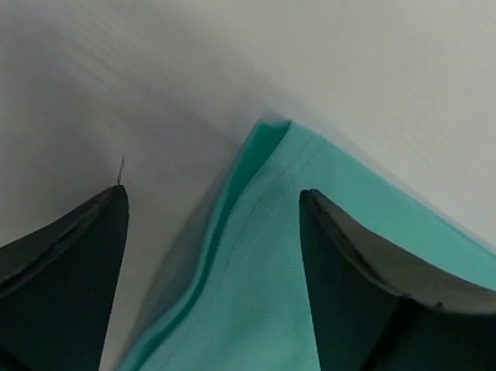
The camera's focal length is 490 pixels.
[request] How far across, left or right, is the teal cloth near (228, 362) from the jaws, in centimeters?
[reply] Right by 0.5 cm
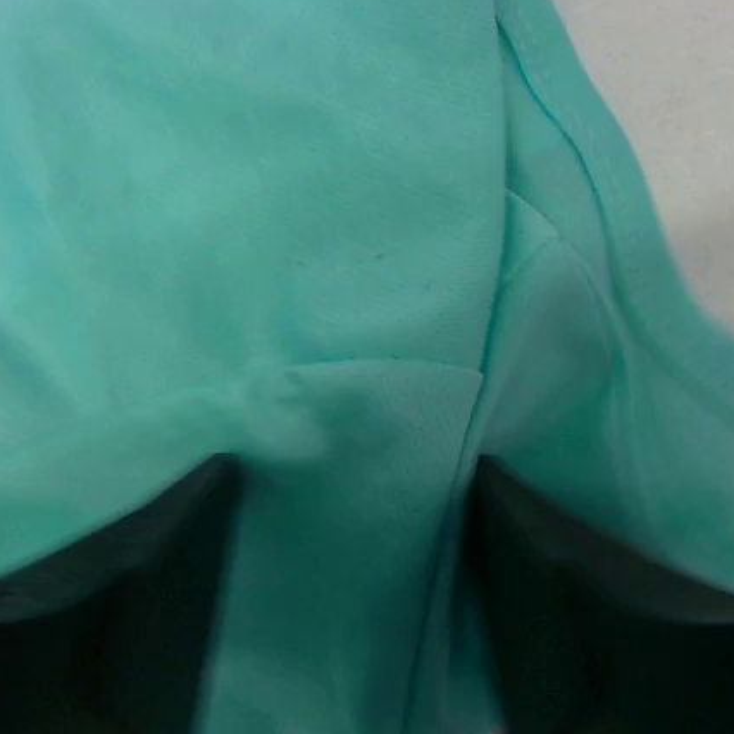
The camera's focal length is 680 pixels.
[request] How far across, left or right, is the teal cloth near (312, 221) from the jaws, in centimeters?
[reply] Left by 0.5 cm
